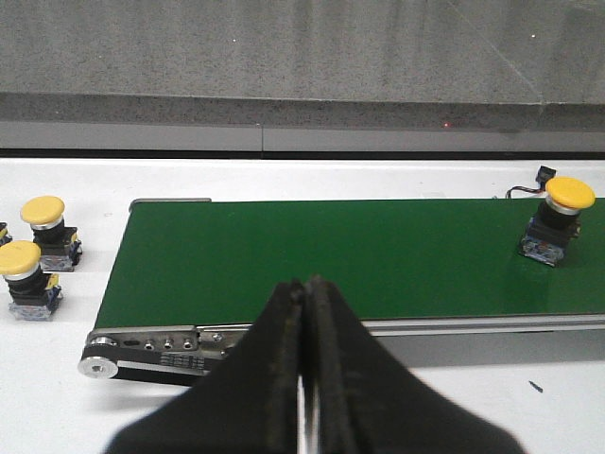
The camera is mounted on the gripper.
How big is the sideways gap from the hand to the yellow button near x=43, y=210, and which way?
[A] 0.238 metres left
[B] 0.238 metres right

A

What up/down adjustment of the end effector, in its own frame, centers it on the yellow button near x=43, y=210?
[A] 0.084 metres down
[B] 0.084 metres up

A

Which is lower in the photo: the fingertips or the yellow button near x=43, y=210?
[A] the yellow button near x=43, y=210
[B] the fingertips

B

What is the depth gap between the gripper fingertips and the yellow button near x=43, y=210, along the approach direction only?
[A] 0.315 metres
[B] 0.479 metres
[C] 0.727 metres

A

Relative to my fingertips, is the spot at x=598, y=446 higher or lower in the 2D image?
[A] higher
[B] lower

B

